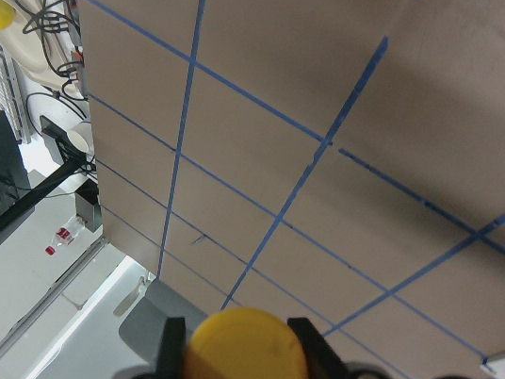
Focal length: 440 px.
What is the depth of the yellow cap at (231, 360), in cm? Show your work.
Real size ≈ 3.6 cm
Edges: (185, 360), (304, 360)
Size in the image = 304 - 185 = 119 px
Distance from the camera = focal length × real size / size in the image = 440 × 3.6 / 119 = 13.3 cm
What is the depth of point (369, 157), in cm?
61.6
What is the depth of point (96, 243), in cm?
152.8
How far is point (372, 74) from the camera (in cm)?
52.8
